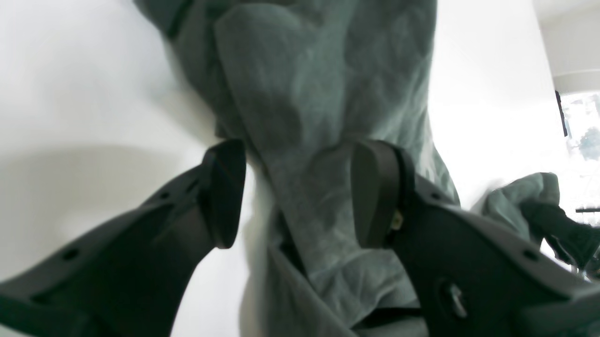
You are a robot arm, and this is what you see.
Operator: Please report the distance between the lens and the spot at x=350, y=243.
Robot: about 14.5 cm
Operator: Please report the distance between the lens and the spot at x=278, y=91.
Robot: about 12.7 cm
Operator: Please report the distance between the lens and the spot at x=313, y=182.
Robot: about 14.3 cm
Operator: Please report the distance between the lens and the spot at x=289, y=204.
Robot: about 14.2 cm
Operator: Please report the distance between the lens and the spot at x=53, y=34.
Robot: about 10.6 cm
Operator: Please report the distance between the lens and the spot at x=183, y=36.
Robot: about 12.8 cm
